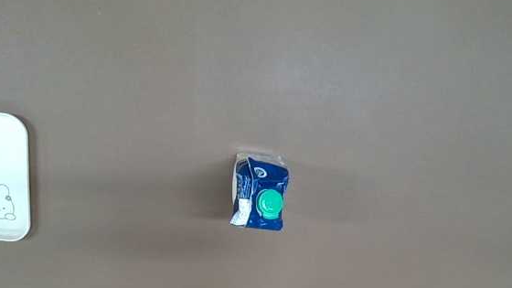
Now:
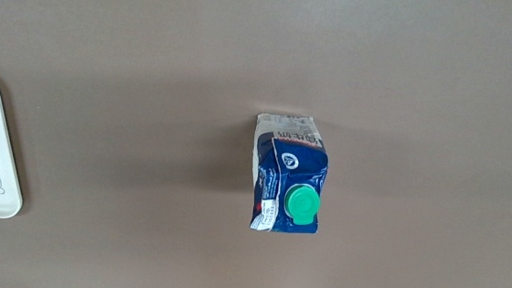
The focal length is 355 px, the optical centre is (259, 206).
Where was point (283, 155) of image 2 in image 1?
[255, 168]
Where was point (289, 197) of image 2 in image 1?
[259, 198]
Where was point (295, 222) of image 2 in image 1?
[265, 217]
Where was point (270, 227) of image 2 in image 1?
[245, 222]
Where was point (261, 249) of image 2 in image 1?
[239, 271]
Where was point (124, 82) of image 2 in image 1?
[131, 127]
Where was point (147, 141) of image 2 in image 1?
[146, 174]
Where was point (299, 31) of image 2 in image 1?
[268, 92]
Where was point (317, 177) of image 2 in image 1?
[281, 184]
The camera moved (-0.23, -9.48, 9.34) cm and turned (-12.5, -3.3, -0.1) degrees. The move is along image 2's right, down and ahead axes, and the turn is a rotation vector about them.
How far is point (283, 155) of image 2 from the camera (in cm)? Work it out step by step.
In image 1: (255, 168)
Lens distortion: small
With the camera's turn undone = (255, 168) rotated by (12.5, 3.3, 0.1) degrees = (276, 86)
Shift in y = 86 - 155 = -69 px
Pixels from centre = 86 - 206 = -120 px
Depth = (focal length * move down - pixels from centre * move ahead) / shift = (355 * (-9.48) - (-120) * 9.34) / (-69) = (-3365.4 - (-1120.8)) / (-69) = -2244.6 / (-69) = 32.5 cm
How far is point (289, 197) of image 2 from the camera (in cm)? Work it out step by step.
In image 1: (259, 198)
Lens distortion: small
With the camera's turn undone = (259, 198) rotated by (12.5, 3.3, 0.1) degrees = (280, 119)
Shift in y = 119 - 197 = -78 px
Pixels from centre = 119 - 206 = -87 px
Depth = (focal length * move down - pixels from centre * move ahead) / shift = (355 * (-9.48) - (-87) * 9.34) / (-78) = (-3365.4 - (-812.58)) / (-78) = -2552.82 / (-78) = 32.7 cm
